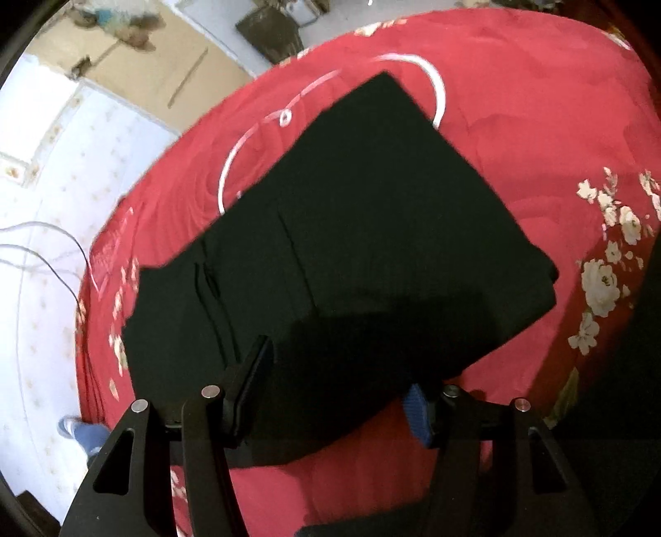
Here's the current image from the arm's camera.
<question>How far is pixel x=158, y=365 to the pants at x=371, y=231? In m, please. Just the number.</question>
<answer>0.241</answer>
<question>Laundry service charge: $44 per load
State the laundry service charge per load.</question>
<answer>The laundry service charge is $44 per load.</answer>
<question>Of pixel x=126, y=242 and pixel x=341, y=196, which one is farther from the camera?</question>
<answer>pixel x=126, y=242</answer>
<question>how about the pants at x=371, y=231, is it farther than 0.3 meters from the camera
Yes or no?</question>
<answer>no</answer>
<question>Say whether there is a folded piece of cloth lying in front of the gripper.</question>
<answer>Yes, there is.</answer>
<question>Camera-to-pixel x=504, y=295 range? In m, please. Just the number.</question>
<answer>0.090</answer>
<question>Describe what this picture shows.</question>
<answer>A black two-part gripper is over a folded dark garment lying on a red floral sheet, with a pale patterned floor visible beyond it.</answer>
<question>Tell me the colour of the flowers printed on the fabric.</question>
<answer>The printed flowers are a cream or off-white colour.</answer>
